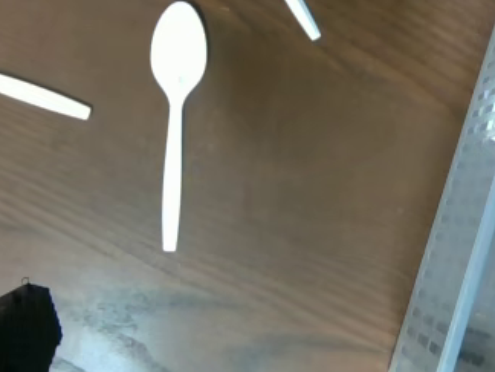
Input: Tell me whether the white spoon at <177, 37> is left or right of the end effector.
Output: To grasp the white spoon at <177, 37>, the jaws have to slide left.
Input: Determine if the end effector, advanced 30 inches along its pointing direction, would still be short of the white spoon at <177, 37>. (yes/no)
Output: No.
